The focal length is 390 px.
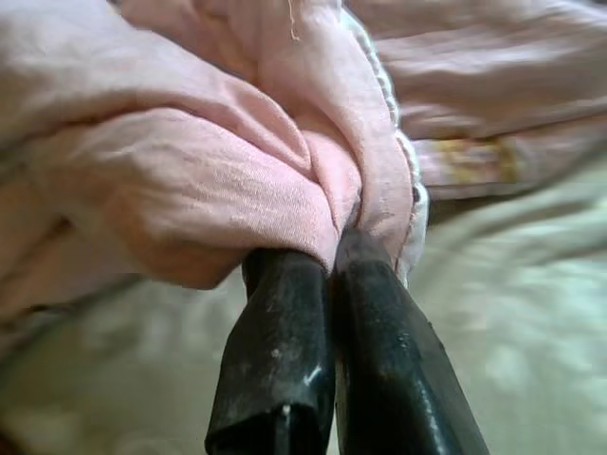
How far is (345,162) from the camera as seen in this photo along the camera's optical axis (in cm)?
10.1

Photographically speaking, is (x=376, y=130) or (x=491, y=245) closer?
(x=376, y=130)

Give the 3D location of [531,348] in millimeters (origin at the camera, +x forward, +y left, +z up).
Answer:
(265, -164, -87)

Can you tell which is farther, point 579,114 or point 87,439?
point 579,114

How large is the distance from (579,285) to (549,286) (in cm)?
2.4

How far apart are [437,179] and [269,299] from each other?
23.7 cm

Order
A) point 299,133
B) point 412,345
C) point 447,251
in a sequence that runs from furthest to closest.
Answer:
1. point 447,251
2. point 299,133
3. point 412,345

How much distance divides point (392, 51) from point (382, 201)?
0.209 m

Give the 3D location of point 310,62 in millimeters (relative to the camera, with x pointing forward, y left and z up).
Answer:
(115, -3, 50)

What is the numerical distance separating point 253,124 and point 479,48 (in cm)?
23.7

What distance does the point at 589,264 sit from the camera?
289mm

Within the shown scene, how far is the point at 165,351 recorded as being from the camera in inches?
9.77

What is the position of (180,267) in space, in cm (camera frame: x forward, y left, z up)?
(8.1, 2.6, -0.9)

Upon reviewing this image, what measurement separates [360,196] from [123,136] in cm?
6.1

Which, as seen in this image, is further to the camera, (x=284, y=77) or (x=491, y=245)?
(x=491, y=245)

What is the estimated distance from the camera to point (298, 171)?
0.093 meters

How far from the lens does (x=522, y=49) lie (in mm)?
263

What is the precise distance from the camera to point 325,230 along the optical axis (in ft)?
0.247

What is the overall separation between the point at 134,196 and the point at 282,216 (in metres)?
0.035

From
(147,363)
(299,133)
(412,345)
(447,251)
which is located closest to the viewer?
(412,345)

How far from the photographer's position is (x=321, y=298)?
0.064 meters

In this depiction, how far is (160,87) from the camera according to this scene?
9.8 centimetres

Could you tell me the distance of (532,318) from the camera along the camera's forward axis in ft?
0.894
